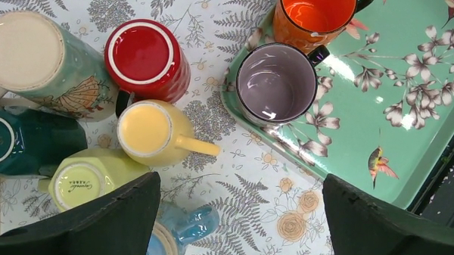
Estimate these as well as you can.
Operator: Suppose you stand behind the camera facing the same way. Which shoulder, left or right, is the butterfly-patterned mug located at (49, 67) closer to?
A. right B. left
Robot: B
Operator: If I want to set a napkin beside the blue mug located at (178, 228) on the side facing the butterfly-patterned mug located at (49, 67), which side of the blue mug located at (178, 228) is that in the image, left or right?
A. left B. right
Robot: A
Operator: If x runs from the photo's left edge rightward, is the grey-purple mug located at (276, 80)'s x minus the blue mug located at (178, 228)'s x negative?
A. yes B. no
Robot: B
